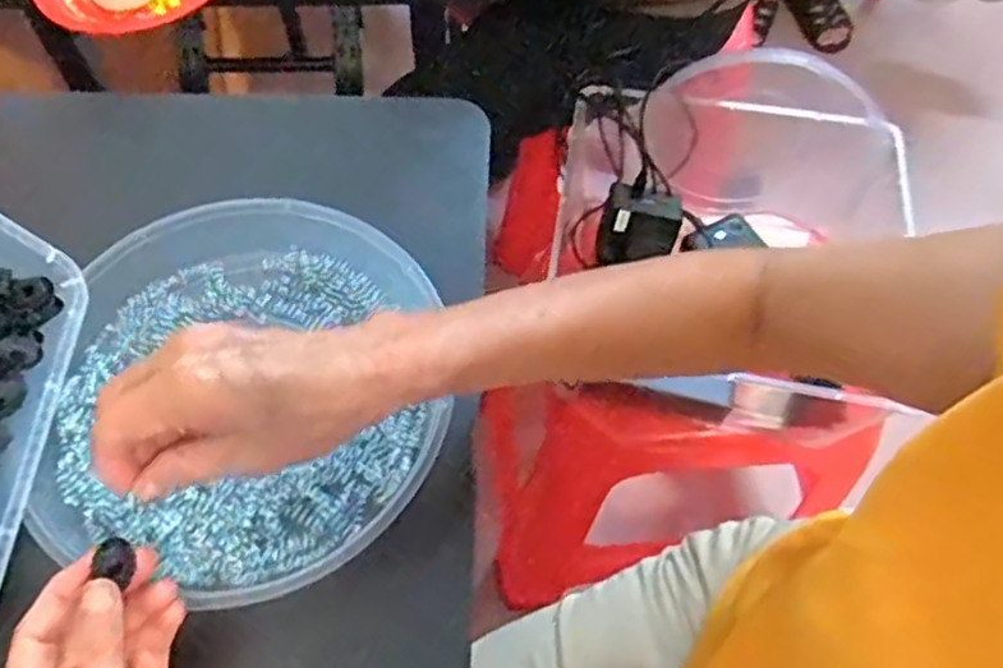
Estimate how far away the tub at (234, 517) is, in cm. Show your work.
Opposite edges: (56, 407), (452, 407)
Real span ~ 22.0 cm
Span in pixels = 452 - 56 = 396 px
Focal length ~ 790 px
Depth = focal length * real span / span in pixels = 790 * 22.0 / 396 = 43.9 cm
